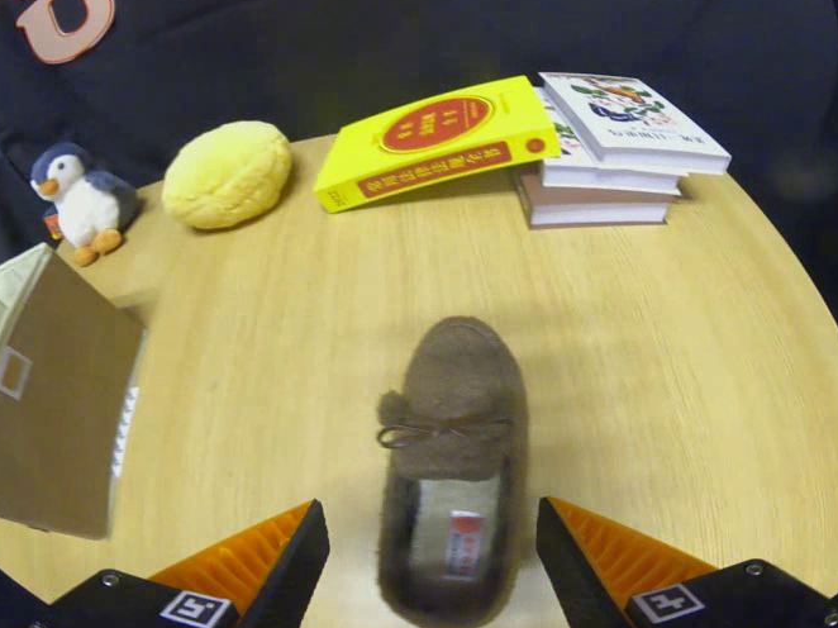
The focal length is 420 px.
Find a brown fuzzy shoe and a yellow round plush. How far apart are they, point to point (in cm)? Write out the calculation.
Brown fuzzy shoe: pixel (453, 465), depth ≈ 20.4 cm
Yellow round plush: pixel (228, 174), depth ≈ 38.5 cm
Gap across the image ≈ 37.0 cm
Depth gap = 38.5 − 20.4 = 18.1 cm
Total distance = √(gap across the image² + depth gap²) = √(37.0² + 18.1²) = 41.2 cm
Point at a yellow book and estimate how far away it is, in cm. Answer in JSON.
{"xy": [438, 142], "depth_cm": 38.0}
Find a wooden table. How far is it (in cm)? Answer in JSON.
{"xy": [685, 376], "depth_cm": 28.8}
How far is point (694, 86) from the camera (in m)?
0.42
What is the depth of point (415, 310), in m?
0.36
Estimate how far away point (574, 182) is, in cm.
37.1
